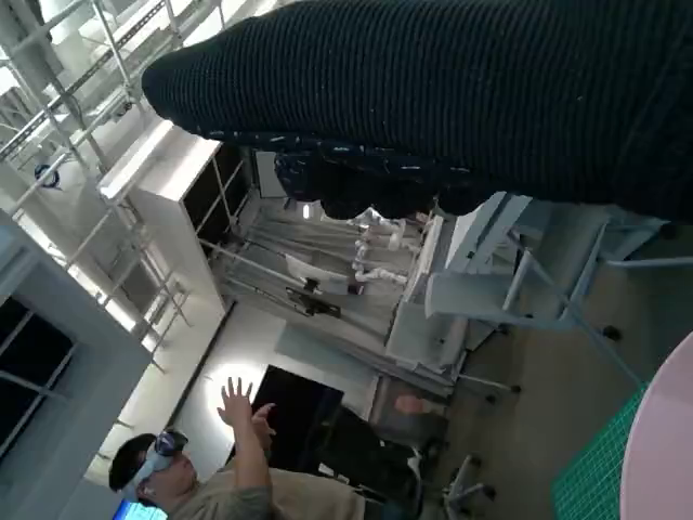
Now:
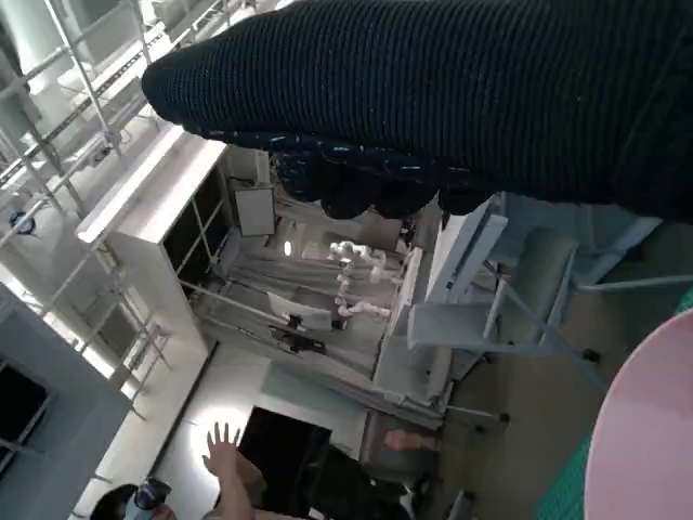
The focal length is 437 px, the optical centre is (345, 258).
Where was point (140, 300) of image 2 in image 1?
[160, 257]
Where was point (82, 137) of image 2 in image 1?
[104, 90]
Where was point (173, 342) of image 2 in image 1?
[192, 300]
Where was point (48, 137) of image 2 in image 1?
[70, 89]
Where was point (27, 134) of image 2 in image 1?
[50, 86]
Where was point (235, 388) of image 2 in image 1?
[251, 346]
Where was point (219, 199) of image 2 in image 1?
[239, 159]
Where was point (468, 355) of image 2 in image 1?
[483, 326]
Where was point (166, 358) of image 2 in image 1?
[185, 314]
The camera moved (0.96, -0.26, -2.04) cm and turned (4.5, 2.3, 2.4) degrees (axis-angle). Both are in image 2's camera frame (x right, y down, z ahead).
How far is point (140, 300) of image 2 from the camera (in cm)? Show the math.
Match in image 1: (160, 257)
Lens distortion: small
With the camera's turn undone = (160, 257) rotated by (-4.5, -2.3, -2.4) degrees = (139, 300)
Parallax in x = 139 - 140 = -1 px, too small to triangulate
Depth ≈ 402.2 cm
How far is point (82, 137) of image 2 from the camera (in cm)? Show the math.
Match in image 1: (104, 90)
Lens distortion: small
With the camera's turn undone = (104, 90) rotated by (-4.5, -2.3, -2.4) degrees = (81, 135)
Parallax in y = 135 - 137 = -2 px, too small to triangulate
Depth ≈ 292.0 cm
